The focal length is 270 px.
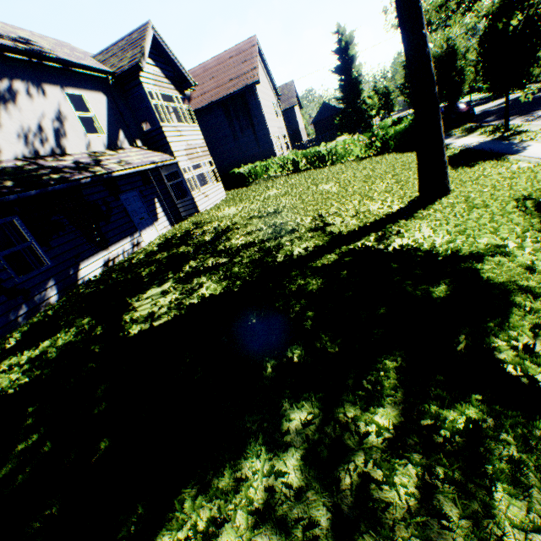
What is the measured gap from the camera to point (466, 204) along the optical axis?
23.2 feet

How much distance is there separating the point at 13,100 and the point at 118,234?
4.75 metres

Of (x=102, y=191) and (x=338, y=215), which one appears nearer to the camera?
(x=338, y=215)

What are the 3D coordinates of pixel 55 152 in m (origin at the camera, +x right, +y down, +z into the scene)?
(-7.05, -3.86, 8.86)

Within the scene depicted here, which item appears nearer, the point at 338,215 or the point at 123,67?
the point at 338,215

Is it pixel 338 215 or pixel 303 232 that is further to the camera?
pixel 338 215

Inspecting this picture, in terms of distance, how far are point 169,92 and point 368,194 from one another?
11.7 m

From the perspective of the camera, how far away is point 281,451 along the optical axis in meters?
2.42

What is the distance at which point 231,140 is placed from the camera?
24734 millimetres

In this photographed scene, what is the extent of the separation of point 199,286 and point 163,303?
2.63 ft

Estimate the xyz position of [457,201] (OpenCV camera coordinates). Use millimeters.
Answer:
(5140, -1891, 7426)

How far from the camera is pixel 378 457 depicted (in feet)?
7.24

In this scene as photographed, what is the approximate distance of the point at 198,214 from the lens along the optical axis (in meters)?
14.5

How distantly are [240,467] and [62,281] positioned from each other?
8.54 m

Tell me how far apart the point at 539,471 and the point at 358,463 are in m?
1.23

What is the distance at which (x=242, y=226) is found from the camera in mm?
9883

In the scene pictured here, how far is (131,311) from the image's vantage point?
5797 millimetres

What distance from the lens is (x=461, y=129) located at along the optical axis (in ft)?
61.6

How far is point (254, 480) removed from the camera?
2.24m

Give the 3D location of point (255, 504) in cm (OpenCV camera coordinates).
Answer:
(-12, 182, 211)

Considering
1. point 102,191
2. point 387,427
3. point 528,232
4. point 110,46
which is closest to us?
point 387,427

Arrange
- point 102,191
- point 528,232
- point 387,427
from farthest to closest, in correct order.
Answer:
1. point 102,191
2. point 528,232
3. point 387,427

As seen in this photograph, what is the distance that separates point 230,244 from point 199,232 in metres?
3.41
